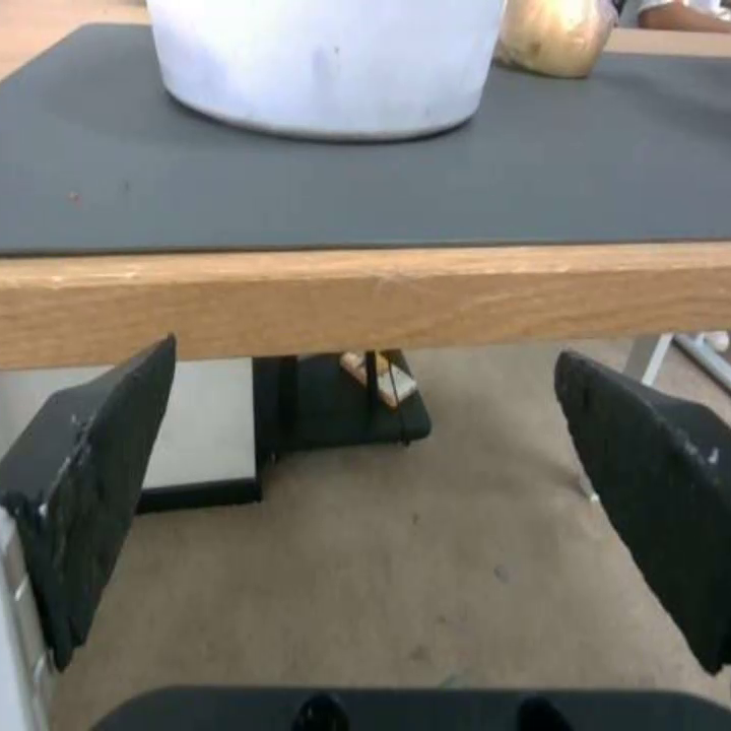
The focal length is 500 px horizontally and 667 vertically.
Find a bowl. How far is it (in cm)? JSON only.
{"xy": [326, 71], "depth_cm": 24.0}
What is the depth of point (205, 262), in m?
0.152
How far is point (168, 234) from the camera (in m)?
0.162
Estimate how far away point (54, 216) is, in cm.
16.4
